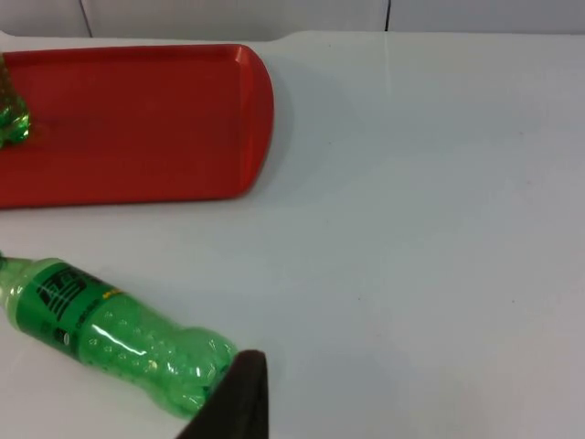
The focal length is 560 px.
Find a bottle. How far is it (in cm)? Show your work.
Location: (56, 302)
Edge pixels: (88, 364), (124, 292)
Size in pixels = sqrt((124 - 88)^2 + (364 - 292)^2) = 80 px
Actual size: about 5.5 cm
Depth = focal length * actual size / size in pixels = 560 * 5.5 / 80 = 38.5 cm
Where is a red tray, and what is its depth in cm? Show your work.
Location: (167, 123)
Edge pixels: (32, 128), (272, 120)
Size in pixels = sqrt((272 - 32)^2 + (128 - 120)^2) = 240 px
Actual size: about 26.1 cm
Depth = focal length * actual size / size in pixels = 560 * 26.1 / 240 = 60.9 cm
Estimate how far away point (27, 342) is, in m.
0.443
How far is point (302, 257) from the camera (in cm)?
49.1
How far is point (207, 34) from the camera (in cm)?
75.3
